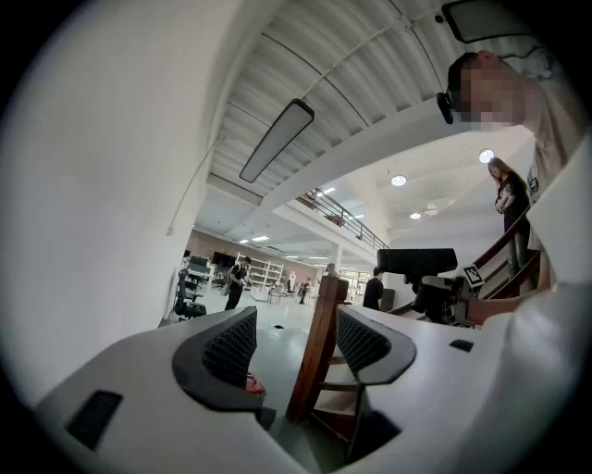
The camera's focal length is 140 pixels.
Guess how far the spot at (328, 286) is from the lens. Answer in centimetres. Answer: The spot at (328, 286) has a depth from the camera of 90.6 centimetres.
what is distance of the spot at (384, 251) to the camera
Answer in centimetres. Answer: The camera is separated from the spot at (384, 251) by 36.0 centimetres.
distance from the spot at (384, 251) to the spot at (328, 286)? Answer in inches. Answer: The direct distance between the spot at (384, 251) and the spot at (328, 286) works out to 24.4 inches.
